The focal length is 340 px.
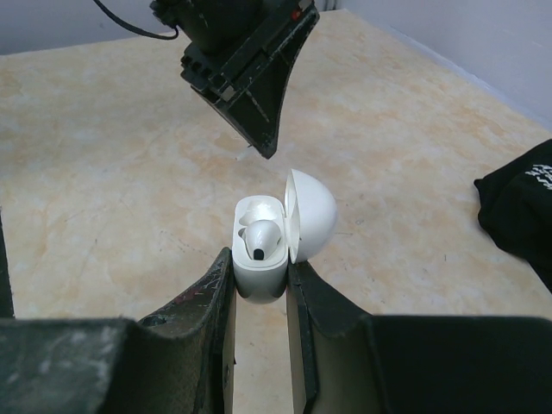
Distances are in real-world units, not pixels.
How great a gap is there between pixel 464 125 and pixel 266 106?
36.9 cm

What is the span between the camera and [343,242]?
1.101ft

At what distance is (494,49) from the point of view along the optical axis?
559 millimetres

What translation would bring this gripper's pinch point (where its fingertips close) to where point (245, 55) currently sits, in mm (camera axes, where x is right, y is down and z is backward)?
(-16, -121, -71)

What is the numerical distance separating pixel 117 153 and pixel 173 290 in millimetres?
194

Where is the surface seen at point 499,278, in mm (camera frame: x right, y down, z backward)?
(218, 67, -326)

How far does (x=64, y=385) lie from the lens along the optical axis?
3.0 cm

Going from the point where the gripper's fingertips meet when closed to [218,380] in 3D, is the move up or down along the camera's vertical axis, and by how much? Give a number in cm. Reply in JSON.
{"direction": "down", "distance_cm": 2.3}

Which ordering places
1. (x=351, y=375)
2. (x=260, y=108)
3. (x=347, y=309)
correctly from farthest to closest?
(x=260, y=108), (x=347, y=309), (x=351, y=375)

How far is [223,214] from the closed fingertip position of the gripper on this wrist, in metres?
0.203

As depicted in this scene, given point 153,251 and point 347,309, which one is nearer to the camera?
point 347,309

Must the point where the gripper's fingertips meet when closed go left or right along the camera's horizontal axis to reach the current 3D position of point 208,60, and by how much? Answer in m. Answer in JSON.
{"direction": "left", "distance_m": 0.043}

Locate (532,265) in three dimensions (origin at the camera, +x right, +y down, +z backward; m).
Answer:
(0.259, 0.056, -0.336)

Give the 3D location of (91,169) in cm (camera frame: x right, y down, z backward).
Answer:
(-20.2, -4.4, -36.8)

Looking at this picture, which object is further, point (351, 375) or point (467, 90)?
point (467, 90)

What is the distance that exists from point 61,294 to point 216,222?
0.474ft

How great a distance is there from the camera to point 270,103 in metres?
0.269

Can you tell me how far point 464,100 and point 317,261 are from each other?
41.8 centimetres

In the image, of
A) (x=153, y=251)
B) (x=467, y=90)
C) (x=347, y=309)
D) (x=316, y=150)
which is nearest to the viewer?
(x=347, y=309)

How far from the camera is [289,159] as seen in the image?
0.410 meters

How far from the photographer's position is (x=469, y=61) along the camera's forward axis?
60.1 cm

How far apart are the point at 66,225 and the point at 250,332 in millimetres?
203

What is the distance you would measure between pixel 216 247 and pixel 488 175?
323 millimetres

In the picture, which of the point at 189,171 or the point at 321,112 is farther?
the point at 321,112

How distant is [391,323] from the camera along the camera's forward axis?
3.4cm

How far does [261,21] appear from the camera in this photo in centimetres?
21.5

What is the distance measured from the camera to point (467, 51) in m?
0.598
